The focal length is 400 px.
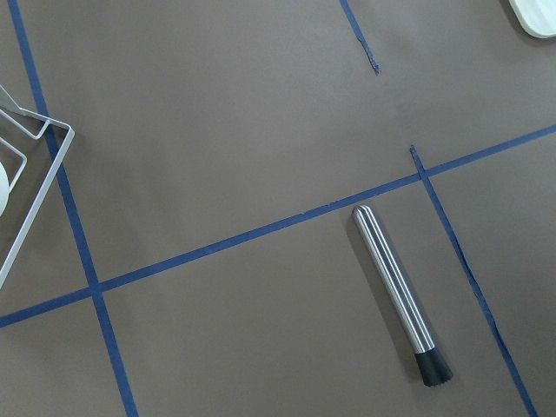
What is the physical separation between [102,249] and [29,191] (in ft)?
0.320

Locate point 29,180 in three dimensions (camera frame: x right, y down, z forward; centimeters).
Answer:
(-26.0, -3.2, 42.2)

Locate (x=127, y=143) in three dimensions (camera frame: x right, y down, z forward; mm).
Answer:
(-169, -75, 451)

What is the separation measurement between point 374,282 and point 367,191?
10.9cm

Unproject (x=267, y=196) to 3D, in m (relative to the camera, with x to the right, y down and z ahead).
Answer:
(-0.013, -0.016, 0.465)

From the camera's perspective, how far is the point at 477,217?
0.508 meters

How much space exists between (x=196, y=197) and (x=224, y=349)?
0.543ft

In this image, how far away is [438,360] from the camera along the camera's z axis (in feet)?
1.418

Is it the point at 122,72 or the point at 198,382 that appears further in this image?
the point at 122,72

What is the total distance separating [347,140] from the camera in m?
0.501

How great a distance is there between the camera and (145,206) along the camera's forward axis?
1.438ft

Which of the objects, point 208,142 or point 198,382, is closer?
point 198,382

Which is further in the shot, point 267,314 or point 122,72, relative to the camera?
point 122,72

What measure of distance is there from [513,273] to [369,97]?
0.930 feet

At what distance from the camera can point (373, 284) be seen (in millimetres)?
462

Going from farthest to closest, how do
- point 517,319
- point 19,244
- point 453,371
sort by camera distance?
point 517,319
point 453,371
point 19,244

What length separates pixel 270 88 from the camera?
50.0 centimetres

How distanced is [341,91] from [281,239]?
209mm

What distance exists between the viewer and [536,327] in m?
0.486

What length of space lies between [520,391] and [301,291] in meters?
0.281

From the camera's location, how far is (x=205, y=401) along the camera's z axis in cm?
40.3

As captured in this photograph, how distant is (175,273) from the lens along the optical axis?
427 mm

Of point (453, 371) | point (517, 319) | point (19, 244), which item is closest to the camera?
point (19, 244)
